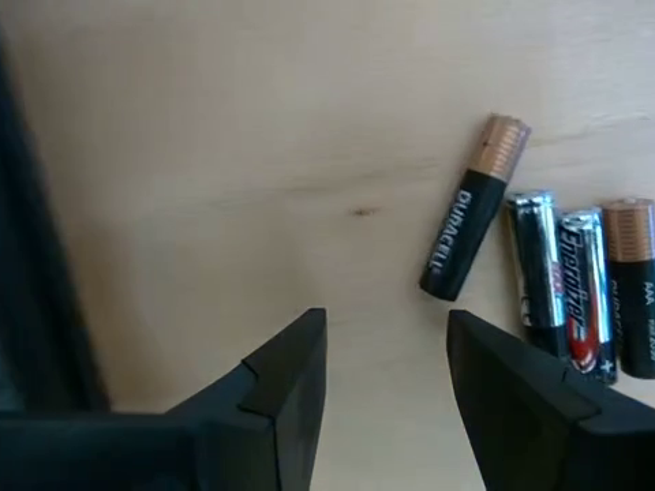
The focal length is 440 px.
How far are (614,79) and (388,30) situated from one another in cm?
5.3

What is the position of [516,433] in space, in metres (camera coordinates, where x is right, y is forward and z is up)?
(0.029, 0.067, -0.029)

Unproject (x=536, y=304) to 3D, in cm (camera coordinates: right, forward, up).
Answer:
(4.9, 10.3, -1.4)

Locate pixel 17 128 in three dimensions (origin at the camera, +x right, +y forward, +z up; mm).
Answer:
(-74, 106, 28)

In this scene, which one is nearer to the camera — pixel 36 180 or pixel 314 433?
pixel 314 433

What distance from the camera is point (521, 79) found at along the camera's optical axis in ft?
0.329

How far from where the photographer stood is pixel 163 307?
11.7 cm

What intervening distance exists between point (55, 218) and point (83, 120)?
0.027 meters

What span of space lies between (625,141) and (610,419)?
0.074 meters

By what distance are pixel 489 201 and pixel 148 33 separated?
0.089 metres

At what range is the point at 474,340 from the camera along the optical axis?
83 millimetres

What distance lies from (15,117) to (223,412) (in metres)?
0.093

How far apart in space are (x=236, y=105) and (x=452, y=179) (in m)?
0.054

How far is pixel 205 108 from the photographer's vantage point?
0.349ft

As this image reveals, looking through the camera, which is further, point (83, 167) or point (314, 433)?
point (83, 167)

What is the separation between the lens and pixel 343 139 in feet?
0.346

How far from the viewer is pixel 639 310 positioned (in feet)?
0.326

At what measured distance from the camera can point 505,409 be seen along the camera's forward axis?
70mm

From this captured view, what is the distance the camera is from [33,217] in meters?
0.105

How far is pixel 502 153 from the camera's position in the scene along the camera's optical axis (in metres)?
0.099
